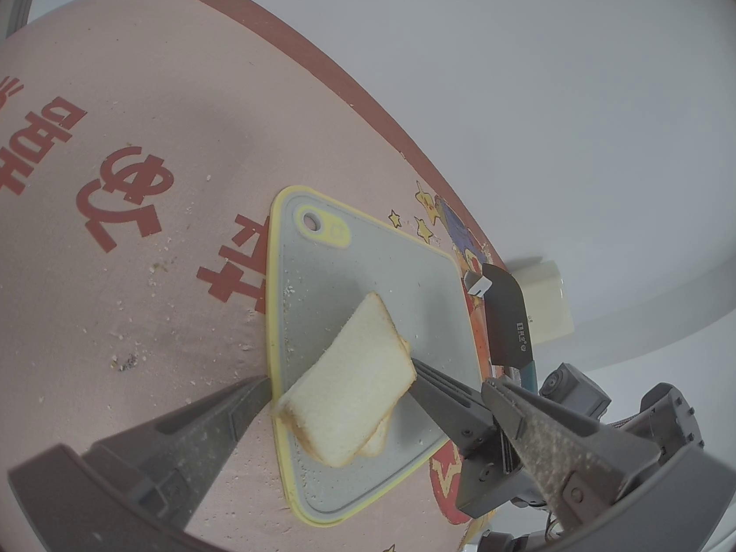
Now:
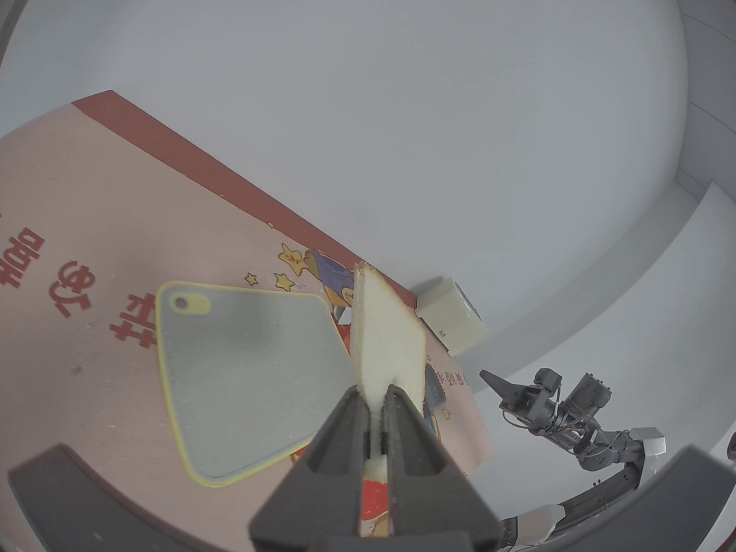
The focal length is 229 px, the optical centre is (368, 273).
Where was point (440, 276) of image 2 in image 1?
[541, 256]
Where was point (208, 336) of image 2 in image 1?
[355, 298]
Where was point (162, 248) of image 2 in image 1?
[285, 150]
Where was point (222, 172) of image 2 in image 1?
[346, 80]
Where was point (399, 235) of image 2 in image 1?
[521, 201]
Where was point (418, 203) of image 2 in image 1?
[554, 171]
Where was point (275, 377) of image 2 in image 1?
[424, 361]
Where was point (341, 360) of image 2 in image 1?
[471, 339]
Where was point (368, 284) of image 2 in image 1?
moved
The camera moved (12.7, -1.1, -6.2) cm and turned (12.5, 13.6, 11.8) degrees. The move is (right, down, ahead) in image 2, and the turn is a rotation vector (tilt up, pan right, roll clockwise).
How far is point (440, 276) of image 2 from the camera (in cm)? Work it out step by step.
Same point in image 1: (541, 256)
Lens distortion: too large to triangulate
Estimated depth ≈ 82.6 cm
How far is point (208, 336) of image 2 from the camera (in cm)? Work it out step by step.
Same point in image 1: (355, 298)
Lens distortion: too large to triangulate
Estimated depth ≈ 19.8 cm
